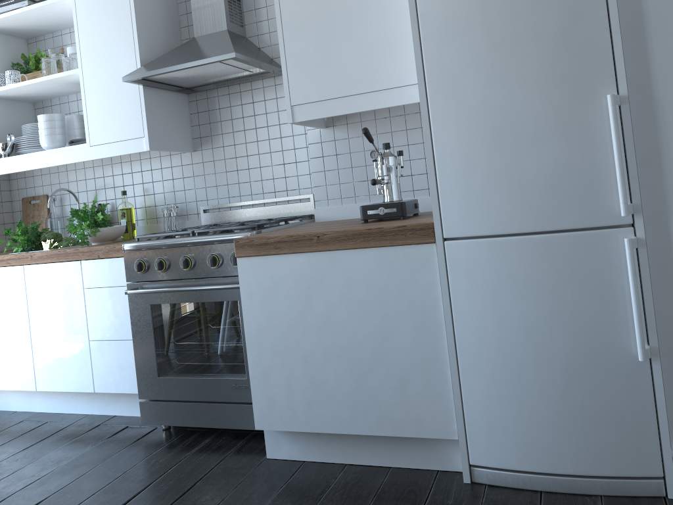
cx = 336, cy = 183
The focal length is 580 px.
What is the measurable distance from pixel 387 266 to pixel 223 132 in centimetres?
155

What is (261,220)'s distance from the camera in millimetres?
2950

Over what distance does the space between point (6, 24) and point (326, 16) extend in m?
2.15

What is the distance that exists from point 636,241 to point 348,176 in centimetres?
138

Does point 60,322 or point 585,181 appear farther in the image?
point 60,322

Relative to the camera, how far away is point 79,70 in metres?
3.08

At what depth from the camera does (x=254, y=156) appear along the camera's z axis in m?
3.14

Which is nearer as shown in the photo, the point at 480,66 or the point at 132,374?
the point at 480,66

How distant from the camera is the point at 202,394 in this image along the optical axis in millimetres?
2521

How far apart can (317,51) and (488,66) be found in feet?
2.72

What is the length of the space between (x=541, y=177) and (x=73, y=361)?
2501 millimetres

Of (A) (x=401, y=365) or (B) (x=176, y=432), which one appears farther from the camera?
(B) (x=176, y=432)

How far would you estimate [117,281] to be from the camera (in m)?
2.87

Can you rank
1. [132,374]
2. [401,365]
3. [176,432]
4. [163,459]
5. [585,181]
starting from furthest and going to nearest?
[132,374] > [176,432] > [163,459] > [401,365] > [585,181]

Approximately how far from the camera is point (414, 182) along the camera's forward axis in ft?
8.80

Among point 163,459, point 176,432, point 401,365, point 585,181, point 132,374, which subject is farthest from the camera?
point 132,374

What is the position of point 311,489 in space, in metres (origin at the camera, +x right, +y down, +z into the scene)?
(-0.09, 1.06, 2.01)

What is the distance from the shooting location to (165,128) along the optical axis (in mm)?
3071

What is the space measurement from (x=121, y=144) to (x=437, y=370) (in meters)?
1.97

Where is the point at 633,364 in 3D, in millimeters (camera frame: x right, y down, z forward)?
(889, 543, 1734)

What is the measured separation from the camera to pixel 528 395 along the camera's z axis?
1830mm

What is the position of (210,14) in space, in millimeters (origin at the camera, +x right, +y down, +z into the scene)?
(-651, -872, 2992)

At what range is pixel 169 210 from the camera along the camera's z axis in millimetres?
3245
